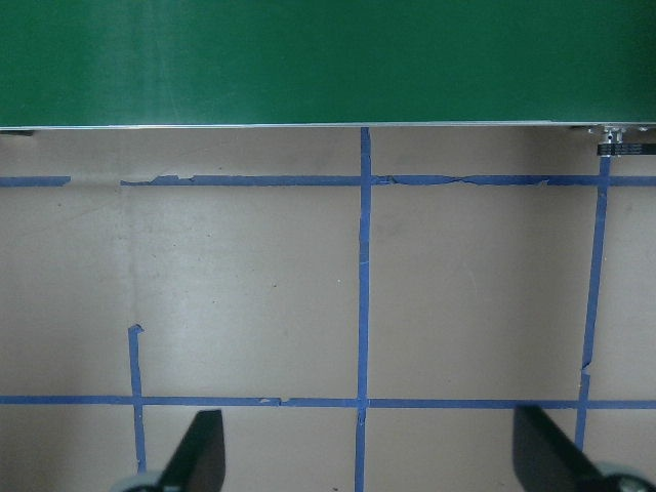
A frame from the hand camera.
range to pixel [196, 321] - 506 millimeters
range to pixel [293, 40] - 390 millimeters
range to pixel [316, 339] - 507 millimeters
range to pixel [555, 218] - 483 millimeters
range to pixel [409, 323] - 503 millimeters
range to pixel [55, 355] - 515 millimeters
